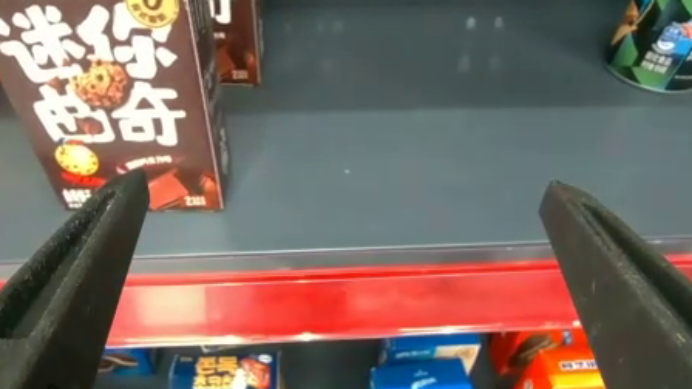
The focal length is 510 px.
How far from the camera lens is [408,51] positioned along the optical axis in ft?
1.333

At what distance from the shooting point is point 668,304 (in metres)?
0.089

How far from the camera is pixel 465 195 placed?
29.2cm

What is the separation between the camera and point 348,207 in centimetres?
27.7

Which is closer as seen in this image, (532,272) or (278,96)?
(532,272)

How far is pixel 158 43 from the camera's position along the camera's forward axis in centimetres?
20.5

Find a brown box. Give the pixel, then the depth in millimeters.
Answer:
[104,76], 212 millimeters

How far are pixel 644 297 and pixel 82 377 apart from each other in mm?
97

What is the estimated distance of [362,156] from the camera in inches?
12.20

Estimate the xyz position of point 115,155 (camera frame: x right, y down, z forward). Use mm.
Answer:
(-113, -19, 240)

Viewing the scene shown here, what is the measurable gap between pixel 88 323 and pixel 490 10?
0.459 m

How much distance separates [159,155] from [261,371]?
0.966 feet

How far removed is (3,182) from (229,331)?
6.35 inches

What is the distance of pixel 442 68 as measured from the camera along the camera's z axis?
392mm

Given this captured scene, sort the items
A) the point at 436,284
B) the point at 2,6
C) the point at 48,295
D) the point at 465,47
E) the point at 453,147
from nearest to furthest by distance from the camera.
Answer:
the point at 48,295
the point at 2,6
the point at 436,284
the point at 453,147
the point at 465,47

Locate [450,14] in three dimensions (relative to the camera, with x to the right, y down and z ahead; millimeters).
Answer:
(89, -156, 457)

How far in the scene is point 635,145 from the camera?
1.119ft

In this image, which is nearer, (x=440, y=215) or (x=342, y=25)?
(x=440, y=215)
